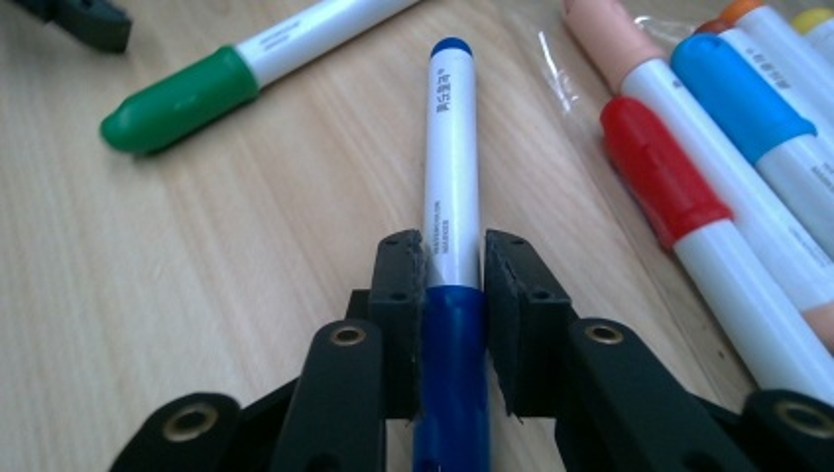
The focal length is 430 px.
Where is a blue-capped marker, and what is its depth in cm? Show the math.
Location: (768, 132)
Opposite edges: (746, 159), (797, 115)
Size in pixels = √((797 - 746)² + (159 - 115)²) = 67 px
Actual size ≈ 1.7 cm
Depth = focal length × actual size / size in pixels = 430 × 1.7 / 67 = 10.9 cm
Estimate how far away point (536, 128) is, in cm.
13.9
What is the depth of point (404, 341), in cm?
6.8
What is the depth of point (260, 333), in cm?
10.8
